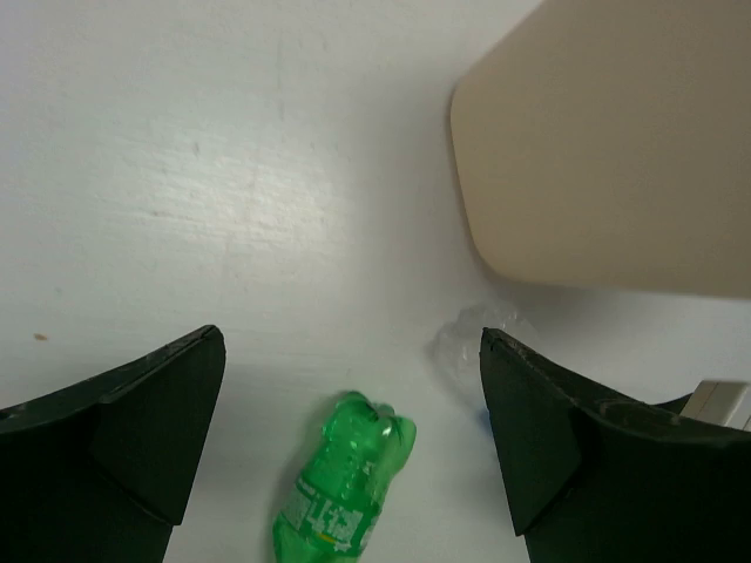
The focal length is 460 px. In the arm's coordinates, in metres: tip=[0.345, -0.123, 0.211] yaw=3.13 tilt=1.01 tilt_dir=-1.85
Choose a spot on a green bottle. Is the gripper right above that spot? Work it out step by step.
Green bottle: at (324, 524)
Where the gripper would land: (260, 327)
Offset right in the image ≈ 0.033 m
Offset up in the image ≈ -0.122 m
Image right, in the arm's axes = (cos(yaw), sin(yaw)) = (cos(3.13), sin(3.13)) = (-1.000, 0.012)
Image up, in the arm's axes = (-sin(yaw), cos(yaw)) = (-0.012, -1.000)
Move = offset right × image right + offset up × image up = 0.033 × (-1.000, 0.012) + (-0.122) × (-0.012, -1.000) = (-0.032, 0.122) m
Goal = tip + move = (0.345, -0.123) + (-0.032, 0.122) = (0.313, -0.001) m
Distance to move = √((-0.032)² + 0.122²) = 0.126 m
Lined up (within 0.02 m)? 0.126 ≥ 0.02, so no
